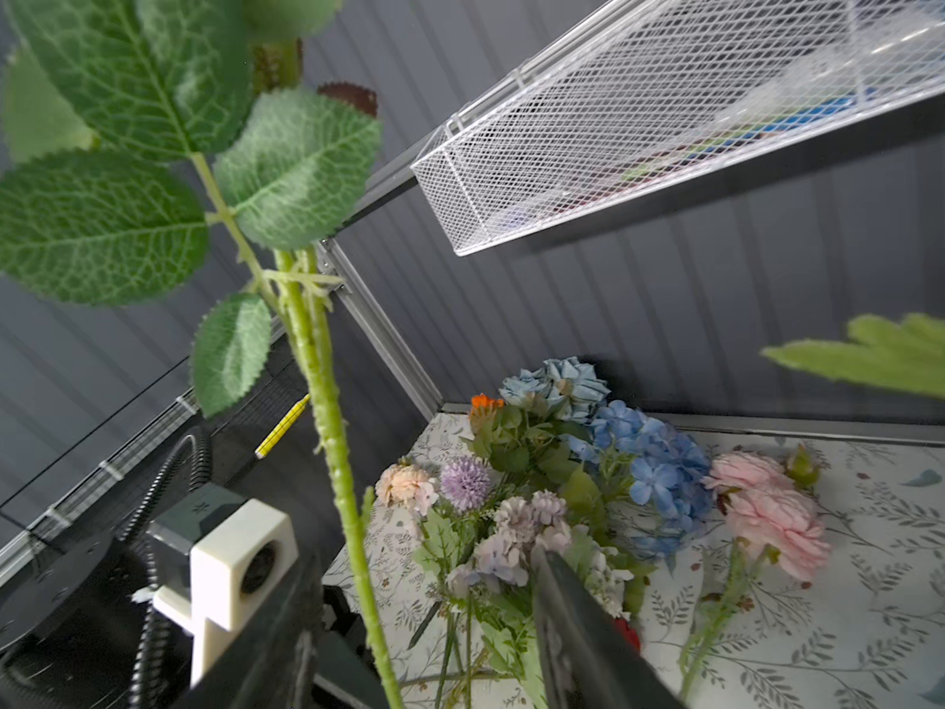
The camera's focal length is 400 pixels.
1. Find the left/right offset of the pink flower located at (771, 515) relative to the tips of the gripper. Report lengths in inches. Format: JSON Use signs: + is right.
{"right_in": 11.8}
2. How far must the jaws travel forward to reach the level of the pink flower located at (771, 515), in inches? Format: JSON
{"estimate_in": 7.0}
